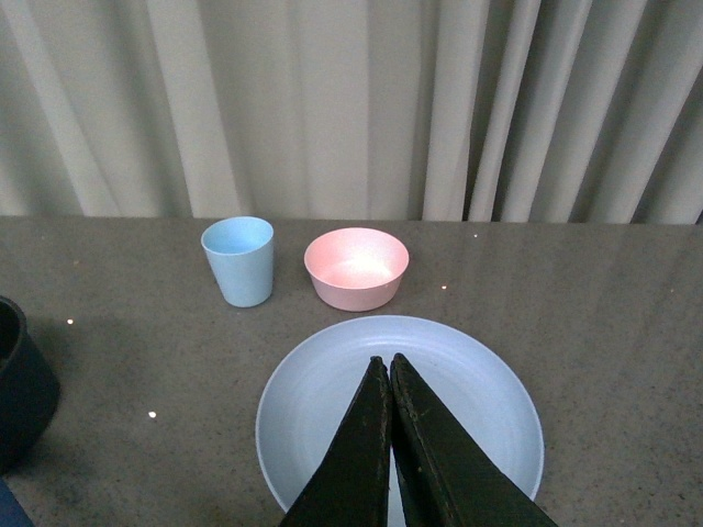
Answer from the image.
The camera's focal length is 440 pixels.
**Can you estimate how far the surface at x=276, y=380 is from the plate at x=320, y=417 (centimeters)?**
5 cm

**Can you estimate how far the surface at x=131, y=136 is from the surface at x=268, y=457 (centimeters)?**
48 cm

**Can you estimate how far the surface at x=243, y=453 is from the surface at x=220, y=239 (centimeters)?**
24 cm

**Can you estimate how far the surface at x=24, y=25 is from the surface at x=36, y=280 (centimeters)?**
30 cm

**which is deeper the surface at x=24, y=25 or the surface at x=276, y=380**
the surface at x=24, y=25

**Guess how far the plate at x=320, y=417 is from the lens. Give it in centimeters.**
37 cm

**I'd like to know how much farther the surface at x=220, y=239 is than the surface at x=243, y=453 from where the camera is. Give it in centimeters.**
14 cm

